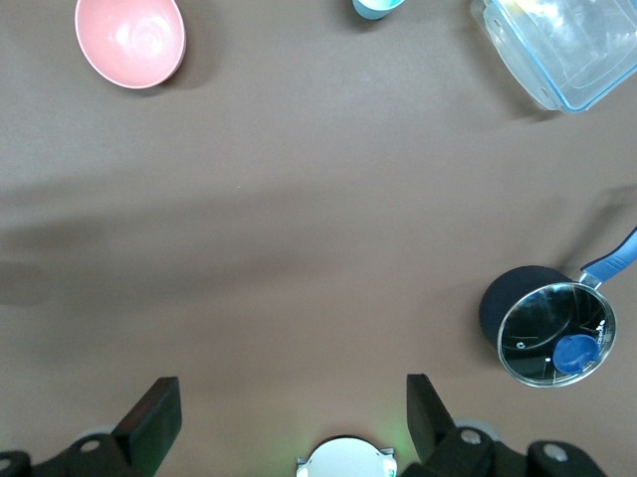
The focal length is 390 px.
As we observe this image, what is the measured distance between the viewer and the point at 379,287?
623mm

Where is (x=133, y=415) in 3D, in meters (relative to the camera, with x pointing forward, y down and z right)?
(0.119, 0.055, -0.058)

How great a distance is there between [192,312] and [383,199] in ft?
1.190

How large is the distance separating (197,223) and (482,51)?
1.578ft

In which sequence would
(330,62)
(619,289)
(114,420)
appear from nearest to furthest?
(330,62) < (619,289) < (114,420)

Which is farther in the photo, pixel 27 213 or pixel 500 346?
pixel 27 213

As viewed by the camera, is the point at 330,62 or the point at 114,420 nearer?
the point at 330,62

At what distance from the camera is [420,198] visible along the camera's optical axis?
58.2 centimetres

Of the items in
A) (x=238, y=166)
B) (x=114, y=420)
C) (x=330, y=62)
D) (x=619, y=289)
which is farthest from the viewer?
(x=114, y=420)

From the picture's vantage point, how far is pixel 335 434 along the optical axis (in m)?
0.704

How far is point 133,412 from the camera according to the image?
0.396 ft

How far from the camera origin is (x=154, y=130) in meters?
0.561

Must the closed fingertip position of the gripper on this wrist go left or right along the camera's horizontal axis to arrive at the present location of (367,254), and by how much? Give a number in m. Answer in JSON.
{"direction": "right", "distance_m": 0.084}

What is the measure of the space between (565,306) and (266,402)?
1.710 feet

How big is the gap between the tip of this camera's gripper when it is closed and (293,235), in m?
0.443

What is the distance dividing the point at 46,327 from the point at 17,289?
0.078 metres

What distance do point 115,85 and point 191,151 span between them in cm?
13.7

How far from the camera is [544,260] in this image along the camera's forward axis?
1.993ft

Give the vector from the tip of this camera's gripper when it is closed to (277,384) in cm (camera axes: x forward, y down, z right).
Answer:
(51.2, 19.4, -6.6)

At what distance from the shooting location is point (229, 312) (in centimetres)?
63.8

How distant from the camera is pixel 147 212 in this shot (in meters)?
0.594

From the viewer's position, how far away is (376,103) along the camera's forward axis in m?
0.547

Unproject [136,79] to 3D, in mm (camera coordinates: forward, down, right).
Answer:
(517, -217, -249)

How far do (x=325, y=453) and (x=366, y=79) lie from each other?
632 mm

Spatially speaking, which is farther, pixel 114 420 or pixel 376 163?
pixel 114 420

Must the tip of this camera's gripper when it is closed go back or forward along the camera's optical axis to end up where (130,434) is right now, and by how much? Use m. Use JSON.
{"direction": "back", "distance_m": 0.051}

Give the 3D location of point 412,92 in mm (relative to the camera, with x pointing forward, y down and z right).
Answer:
(542, -208, 129)
